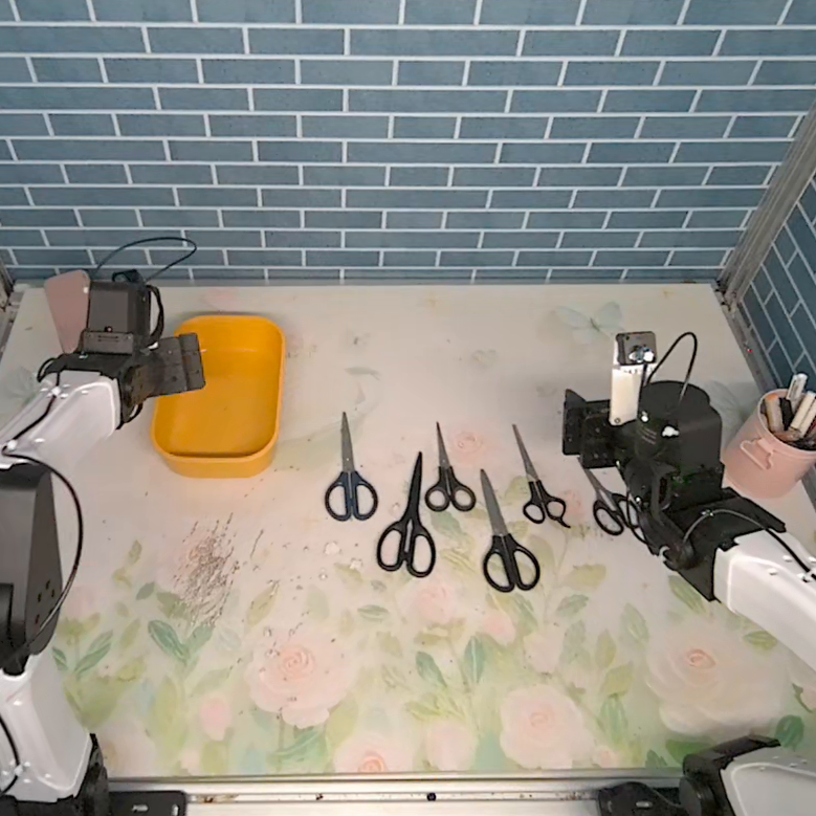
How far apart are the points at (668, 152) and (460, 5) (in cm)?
38.6
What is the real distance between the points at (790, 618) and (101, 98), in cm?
95.1
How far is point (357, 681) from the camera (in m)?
0.853
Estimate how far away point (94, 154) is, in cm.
108.9
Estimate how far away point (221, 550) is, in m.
0.942
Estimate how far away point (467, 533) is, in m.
0.961
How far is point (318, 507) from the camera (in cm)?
98.1
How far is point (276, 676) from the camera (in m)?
0.852
